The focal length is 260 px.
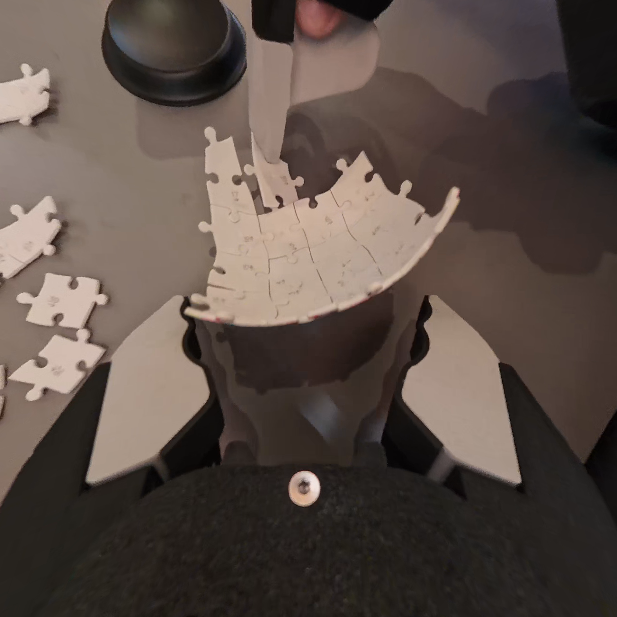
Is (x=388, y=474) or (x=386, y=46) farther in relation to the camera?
(x=386, y=46)

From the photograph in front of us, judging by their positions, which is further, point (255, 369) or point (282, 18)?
point (255, 369)

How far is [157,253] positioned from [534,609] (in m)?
0.178

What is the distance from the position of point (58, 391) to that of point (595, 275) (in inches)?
12.74

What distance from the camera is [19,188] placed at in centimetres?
14.6

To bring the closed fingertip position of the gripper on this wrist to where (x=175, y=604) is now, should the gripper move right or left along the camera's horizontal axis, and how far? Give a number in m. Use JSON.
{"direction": "left", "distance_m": 0.018}

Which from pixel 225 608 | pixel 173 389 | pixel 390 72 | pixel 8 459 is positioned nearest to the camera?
pixel 225 608

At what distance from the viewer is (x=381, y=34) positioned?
0.613ft

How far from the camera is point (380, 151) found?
17.1 centimetres

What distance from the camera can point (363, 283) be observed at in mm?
99

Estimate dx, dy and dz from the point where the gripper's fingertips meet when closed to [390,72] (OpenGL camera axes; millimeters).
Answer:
(59, 156, -39)

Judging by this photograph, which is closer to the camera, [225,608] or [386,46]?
[225,608]

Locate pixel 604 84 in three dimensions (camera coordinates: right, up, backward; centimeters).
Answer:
(15.1, 11.4, -13.2)

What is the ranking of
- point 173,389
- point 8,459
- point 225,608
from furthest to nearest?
point 8,459 > point 173,389 > point 225,608

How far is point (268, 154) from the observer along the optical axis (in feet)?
0.466

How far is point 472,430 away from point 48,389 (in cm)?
18.5

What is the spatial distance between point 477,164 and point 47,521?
9.80 inches

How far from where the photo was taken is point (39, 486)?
0.173 ft

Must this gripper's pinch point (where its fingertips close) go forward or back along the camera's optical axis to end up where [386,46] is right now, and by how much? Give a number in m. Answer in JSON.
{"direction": "forward", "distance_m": 0.042}

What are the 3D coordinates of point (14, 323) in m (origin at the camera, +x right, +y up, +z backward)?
(-0.153, -0.008, -0.134)

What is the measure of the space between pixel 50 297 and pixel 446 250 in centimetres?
22.7

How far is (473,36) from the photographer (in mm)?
194

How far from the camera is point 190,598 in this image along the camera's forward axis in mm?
37

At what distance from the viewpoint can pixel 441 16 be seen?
0.638 ft

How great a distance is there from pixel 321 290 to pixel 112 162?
0.501 feet

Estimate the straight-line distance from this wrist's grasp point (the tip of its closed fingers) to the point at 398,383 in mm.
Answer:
80

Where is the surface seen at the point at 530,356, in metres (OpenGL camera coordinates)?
(0.134, -0.029, -0.157)
